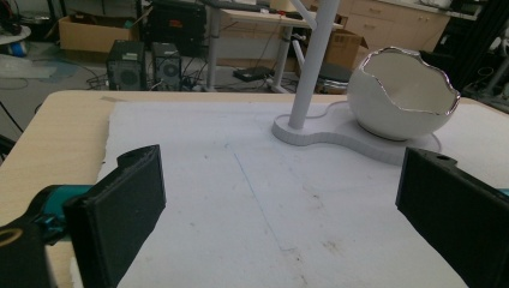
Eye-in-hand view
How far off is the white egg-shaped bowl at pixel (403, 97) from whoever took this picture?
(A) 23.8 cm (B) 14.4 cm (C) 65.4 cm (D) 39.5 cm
(D) 39.5 cm
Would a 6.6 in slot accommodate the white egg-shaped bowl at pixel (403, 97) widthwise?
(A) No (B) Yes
(B) Yes
